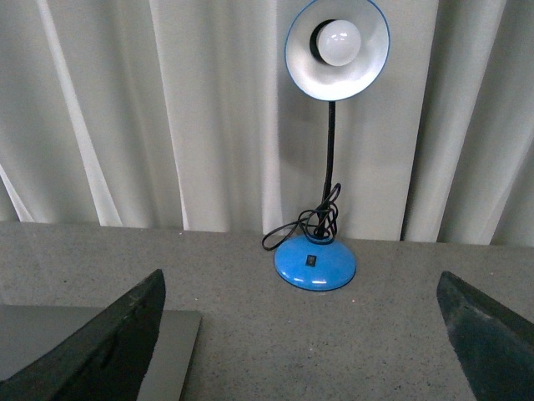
You're looking through the wrist camera. How would you move to aim straight at the whole lamp near (333, 49)? No need to be exact.
right 0.06 m, up 0.03 m
Along the direction of approach, how far does the whole lamp near (333, 49) lie ahead of the tips? No need to be exact.
0.33 m
